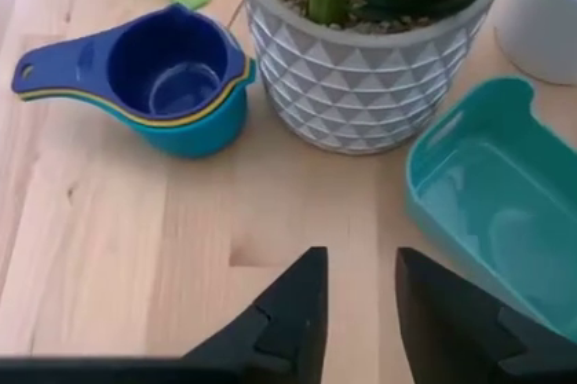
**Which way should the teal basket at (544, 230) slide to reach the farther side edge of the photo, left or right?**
Left.

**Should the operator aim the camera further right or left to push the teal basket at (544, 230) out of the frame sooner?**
Left.

